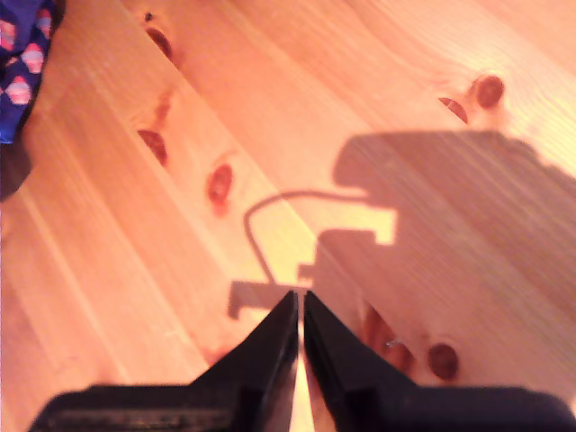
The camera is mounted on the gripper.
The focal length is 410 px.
the socks @ (22, 63) observed depth = 29.9 cm
excess range of the spot at (49, 159) relative to the spot at (487, 188) = 9.8 cm
camera range to the spot at (256, 104) = 24.3 cm
camera-to-spot at (99, 307) distance = 25.9 cm
d(the spot at (49, 159), the socks @ (22, 63)) = 7.5 cm
camera range to the spot at (416, 202) = 20.5 cm
the spot at (252, 241) range from camera = 23.1 cm
